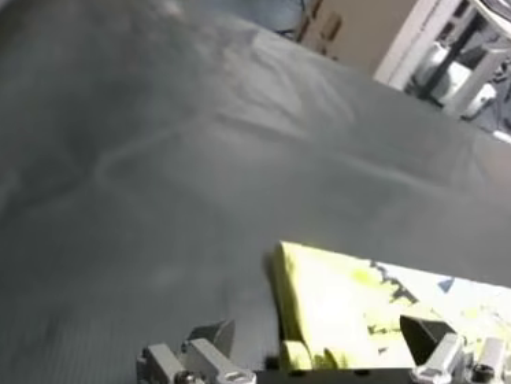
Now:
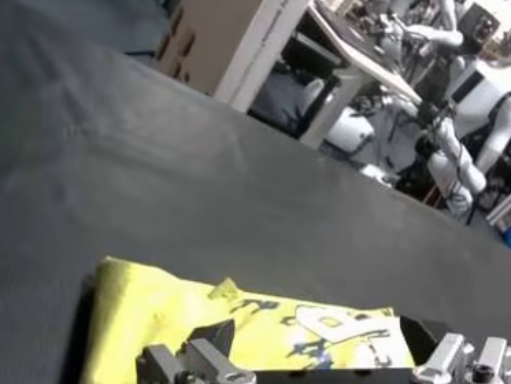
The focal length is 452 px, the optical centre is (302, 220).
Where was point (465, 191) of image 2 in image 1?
out of view
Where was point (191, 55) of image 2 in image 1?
[337, 40]
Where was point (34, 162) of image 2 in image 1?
[378, 199]
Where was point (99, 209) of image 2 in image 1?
[428, 236]
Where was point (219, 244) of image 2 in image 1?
[506, 258]
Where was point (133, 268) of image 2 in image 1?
[486, 290]
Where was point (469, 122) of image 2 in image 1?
out of view
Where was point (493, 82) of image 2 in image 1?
out of view
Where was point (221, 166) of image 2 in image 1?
[476, 181]
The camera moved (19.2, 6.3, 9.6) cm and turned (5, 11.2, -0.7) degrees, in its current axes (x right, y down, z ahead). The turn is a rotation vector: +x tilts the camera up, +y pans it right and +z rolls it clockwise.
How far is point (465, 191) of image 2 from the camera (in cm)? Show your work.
Match in image 1: out of view, so can't triangulate
Depth by eye ≈ 217.0 cm
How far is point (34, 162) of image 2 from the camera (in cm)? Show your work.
Match in image 1: (378, 199)
Lens distortion: small
With the camera's turn undone = (378, 199) rotated by (-5, -11.2, 0.7) degrees = (289, 239)
Parallax in x = 289 - 34 = 255 px
Pixels from centre = 289 - 302 = -13 px
Depth = (focal length × move right - pixels from centre × move ahead) / parallax = (452 × 19.2 - (-13) × 9.6) / 255 = (8678.4 - (-124.8)) / 255 = 8803.2 / 255 = 34.5 cm
